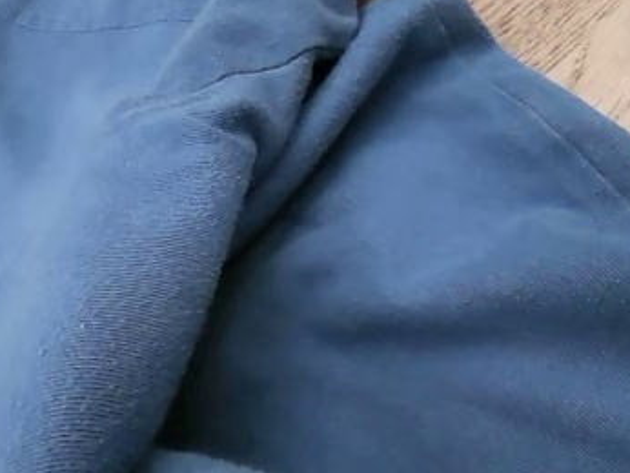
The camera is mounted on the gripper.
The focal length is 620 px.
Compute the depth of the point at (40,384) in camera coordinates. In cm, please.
Depth: 10.5 centimeters.
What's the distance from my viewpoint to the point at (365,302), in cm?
About 14.2 centimeters from the camera.
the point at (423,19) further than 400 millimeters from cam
nope
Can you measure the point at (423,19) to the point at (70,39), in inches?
Roughly 4.9 inches.
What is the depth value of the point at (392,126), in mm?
The point at (392,126) sits about 169 millimeters away.
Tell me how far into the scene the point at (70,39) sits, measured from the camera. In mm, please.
It's roughly 222 millimeters from the lens.
